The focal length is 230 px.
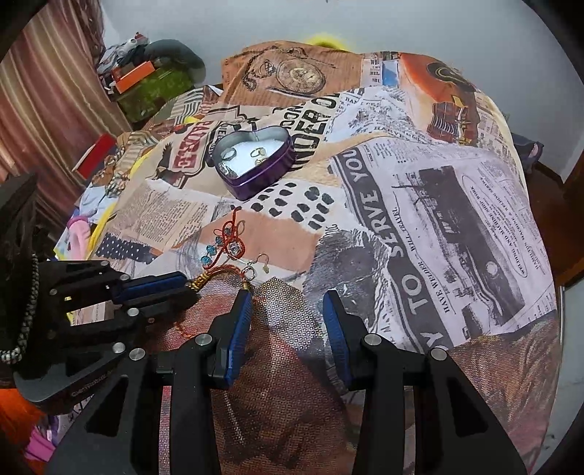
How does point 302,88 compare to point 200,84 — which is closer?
point 302,88

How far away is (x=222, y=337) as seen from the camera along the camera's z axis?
8.1cm

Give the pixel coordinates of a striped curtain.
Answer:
(47,102)

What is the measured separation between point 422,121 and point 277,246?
0.34 meters

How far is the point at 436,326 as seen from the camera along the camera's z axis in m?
0.11

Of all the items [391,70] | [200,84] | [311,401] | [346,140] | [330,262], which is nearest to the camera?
[311,401]

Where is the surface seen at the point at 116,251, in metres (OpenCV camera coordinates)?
(-0.237, 0.014, 0.252)

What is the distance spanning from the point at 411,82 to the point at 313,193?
544 millimetres

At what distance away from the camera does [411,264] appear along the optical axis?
14.2 cm

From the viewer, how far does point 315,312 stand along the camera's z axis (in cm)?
12.6

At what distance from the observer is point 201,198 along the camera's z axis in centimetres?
26.6

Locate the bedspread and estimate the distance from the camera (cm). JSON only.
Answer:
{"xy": [420, 204], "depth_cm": 17.3}

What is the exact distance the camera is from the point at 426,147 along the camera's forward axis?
21.8 centimetres

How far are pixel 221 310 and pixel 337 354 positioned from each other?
0.275ft

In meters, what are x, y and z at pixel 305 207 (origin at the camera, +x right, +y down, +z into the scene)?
(0.017, -0.027, 0.179)

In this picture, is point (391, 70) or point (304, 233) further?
point (391, 70)

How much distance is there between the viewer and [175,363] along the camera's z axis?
6.3 centimetres

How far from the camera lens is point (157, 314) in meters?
0.12

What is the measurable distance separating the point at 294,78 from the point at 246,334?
58.0 cm
